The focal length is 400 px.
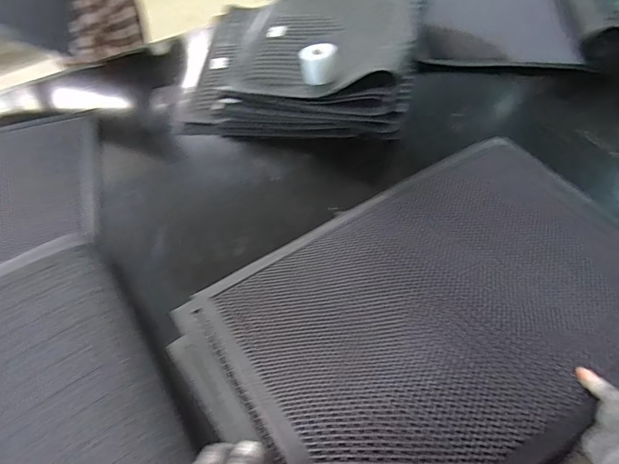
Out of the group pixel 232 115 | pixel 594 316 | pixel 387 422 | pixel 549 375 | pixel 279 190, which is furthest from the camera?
pixel 232 115

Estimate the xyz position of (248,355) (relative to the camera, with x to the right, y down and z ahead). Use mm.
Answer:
(-96, 190, 607)

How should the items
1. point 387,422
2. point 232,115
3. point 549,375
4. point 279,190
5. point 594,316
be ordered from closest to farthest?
1. point 387,422
2. point 549,375
3. point 594,316
4. point 279,190
5. point 232,115

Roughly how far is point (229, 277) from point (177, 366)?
0.584 feet

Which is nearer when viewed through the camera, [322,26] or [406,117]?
[406,117]

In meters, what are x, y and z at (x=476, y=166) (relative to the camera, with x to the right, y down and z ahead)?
(0.345, -0.136, 0.865)

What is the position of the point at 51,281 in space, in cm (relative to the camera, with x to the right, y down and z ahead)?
(-42.9, 8.3, 62.5)

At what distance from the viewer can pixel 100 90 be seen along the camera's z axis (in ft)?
5.09

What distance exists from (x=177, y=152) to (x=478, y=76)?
0.77 m

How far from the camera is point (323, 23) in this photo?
0.97m

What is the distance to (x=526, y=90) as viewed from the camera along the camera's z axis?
3.284ft

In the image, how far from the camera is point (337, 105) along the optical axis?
34.87 inches

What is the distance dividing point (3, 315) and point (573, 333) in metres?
0.86

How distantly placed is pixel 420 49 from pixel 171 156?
703 mm

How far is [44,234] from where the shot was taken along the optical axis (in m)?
0.80

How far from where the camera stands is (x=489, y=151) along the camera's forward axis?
898 mm

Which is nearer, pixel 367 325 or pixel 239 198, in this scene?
pixel 367 325

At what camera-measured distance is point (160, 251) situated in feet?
2.39

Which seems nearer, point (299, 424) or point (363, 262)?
point (299, 424)

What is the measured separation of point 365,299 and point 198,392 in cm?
30.0

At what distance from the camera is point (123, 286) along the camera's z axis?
0.68m

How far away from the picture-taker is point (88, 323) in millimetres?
588

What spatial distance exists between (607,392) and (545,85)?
2.324 ft
